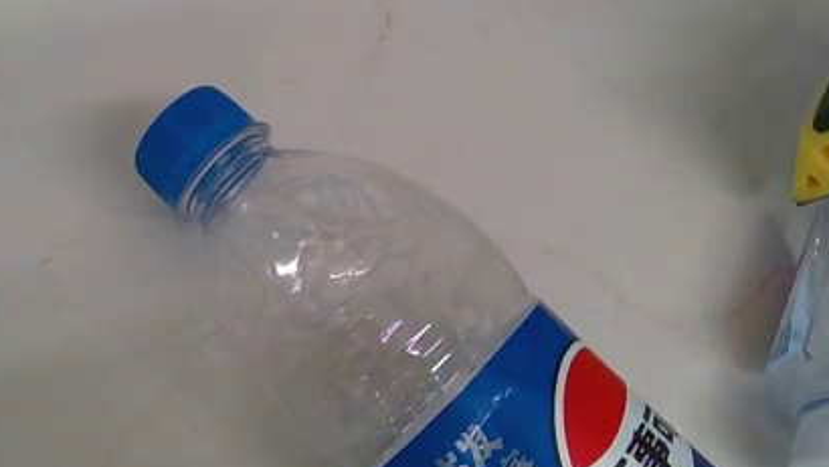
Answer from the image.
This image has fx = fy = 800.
Which sits closer to the frame's right border: the blue cap @ 201,122 or the bottle @ 506,455?
the bottle
Measuring how far the bottle @ 506,455 is from the blue cap @ 201,122, with the tape's end hooked on the blue cap @ 201,122, which way does the tape run across the photo: right or left?
right
